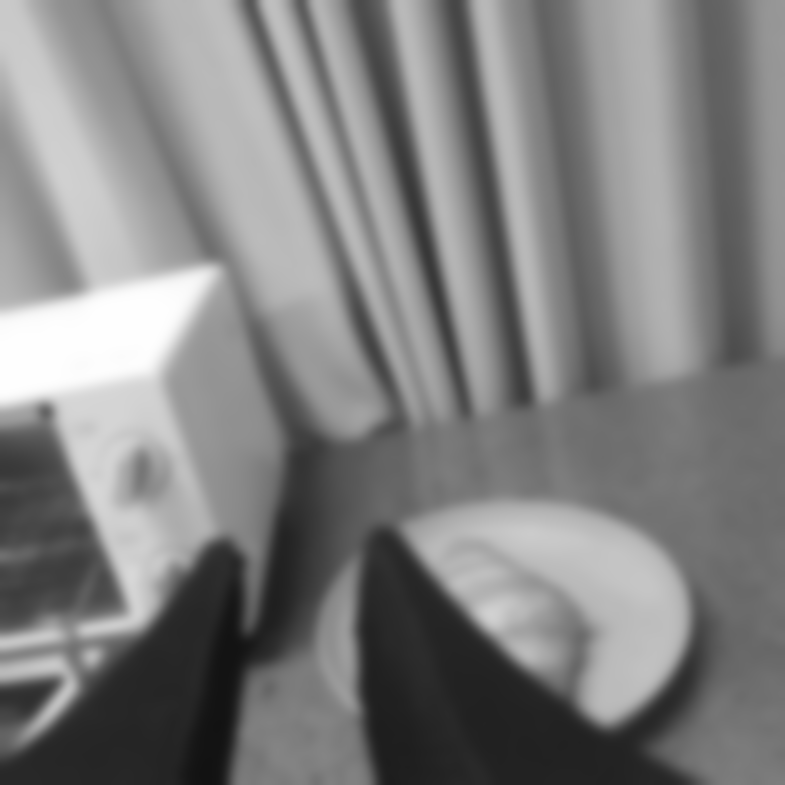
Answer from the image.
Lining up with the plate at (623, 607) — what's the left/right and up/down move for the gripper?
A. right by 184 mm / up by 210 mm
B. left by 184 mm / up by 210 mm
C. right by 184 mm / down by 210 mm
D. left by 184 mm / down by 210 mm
C

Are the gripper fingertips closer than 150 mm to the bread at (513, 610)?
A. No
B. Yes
A

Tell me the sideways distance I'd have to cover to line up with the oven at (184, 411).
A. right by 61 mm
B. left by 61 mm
B

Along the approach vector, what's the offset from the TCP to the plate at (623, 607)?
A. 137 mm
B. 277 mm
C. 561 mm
B

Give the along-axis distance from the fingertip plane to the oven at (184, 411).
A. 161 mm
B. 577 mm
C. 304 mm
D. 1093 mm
C

